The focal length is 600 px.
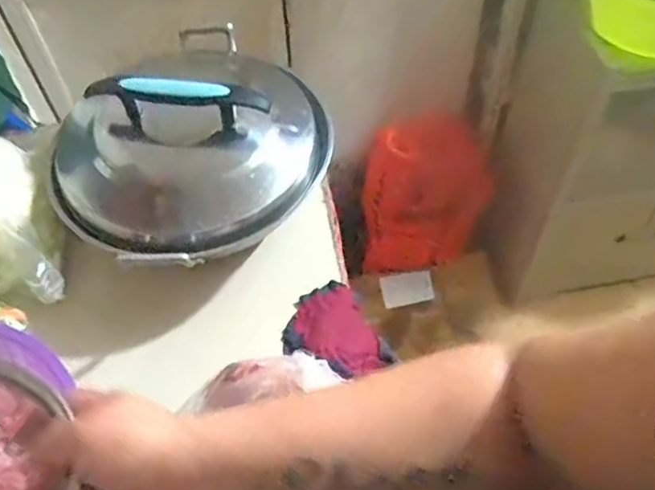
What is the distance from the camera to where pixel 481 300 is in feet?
5.981

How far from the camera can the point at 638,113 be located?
1.320 m

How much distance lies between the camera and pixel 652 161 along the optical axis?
1.451 meters

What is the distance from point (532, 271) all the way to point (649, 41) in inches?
32.01

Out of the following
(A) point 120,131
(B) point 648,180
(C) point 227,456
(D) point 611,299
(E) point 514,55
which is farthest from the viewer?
(D) point 611,299

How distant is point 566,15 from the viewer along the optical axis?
3.751 ft

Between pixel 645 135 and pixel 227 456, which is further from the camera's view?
pixel 645 135

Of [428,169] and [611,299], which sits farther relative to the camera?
[611,299]

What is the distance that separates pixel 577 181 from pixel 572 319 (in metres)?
0.497

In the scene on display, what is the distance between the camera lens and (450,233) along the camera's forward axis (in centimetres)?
170.8

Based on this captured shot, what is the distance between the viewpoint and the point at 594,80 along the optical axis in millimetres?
1248

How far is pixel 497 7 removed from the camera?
4.454ft

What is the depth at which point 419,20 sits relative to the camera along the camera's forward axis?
1.500m

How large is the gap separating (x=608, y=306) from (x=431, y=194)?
67.1 cm

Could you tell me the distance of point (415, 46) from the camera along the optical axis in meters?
1.579

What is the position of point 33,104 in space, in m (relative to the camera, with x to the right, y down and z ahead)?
(-0.688, -0.330, 1.395)

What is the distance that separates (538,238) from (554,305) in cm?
25.2

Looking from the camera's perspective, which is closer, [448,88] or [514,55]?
[514,55]

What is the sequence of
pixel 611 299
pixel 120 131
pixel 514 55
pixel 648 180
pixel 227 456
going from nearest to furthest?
pixel 227 456 → pixel 120 131 → pixel 514 55 → pixel 648 180 → pixel 611 299

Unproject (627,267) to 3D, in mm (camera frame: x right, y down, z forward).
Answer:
(871, 64, 1724)

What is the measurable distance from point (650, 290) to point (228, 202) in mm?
1446

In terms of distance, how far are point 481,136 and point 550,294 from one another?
58.6 cm

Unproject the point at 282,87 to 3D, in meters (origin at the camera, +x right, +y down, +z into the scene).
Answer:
(-0.061, -0.215, 0.809)
